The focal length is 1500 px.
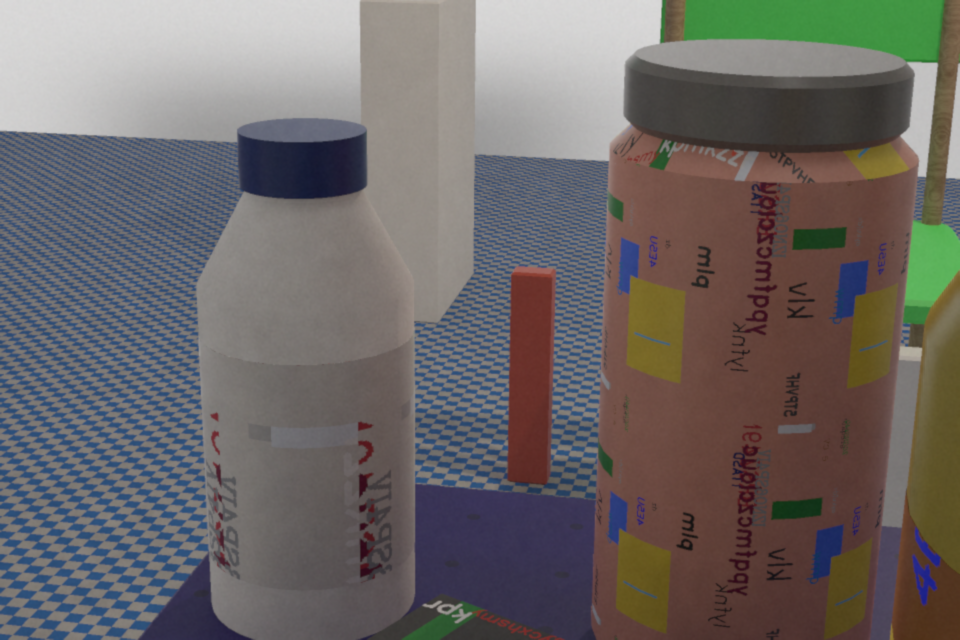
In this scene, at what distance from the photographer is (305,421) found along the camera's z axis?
34.2cm

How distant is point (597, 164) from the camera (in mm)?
4732

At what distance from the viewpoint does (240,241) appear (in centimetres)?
34.2

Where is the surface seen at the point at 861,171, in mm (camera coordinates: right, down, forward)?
(76, -29, 297)

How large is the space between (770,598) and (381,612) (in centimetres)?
9.8

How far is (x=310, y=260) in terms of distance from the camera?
33.6 centimetres

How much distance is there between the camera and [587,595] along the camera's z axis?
385 millimetres

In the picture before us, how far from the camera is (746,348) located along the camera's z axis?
0.303 meters

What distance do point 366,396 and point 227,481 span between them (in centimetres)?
4.0

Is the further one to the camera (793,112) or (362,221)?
(362,221)

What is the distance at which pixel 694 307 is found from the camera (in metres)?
0.305

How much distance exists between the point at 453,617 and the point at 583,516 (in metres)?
0.141

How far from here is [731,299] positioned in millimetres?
301

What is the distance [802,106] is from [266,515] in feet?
0.507

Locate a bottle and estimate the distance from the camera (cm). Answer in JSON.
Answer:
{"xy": [307, 394], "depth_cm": 34.0}

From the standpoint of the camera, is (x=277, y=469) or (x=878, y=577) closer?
(x=277, y=469)

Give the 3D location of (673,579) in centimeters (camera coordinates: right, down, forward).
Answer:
(4.2, 5.6, 32.5)

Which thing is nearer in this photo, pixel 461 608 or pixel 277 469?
pixel 461 608
